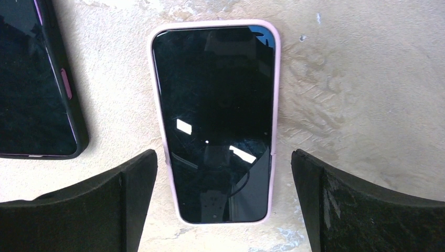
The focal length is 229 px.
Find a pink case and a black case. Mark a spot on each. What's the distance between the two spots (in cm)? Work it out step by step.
Pink case: pixel (217, 118), depth: about 14.5 cm
Black case: pixel (36, 79), depth: about 13.4 cm
Gap in the image plane: about 11.0 cm
Depth gap = 14.5 - 13.4 = 1.1 cm
Straight-line distance = sqrt(gap in the image plane^2 + depth gap^2) = sqrt(11.0^2 + 1.1^2) = 11.1 cm
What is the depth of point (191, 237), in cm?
20.9
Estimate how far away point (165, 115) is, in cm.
14.3
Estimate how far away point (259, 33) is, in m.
0.124
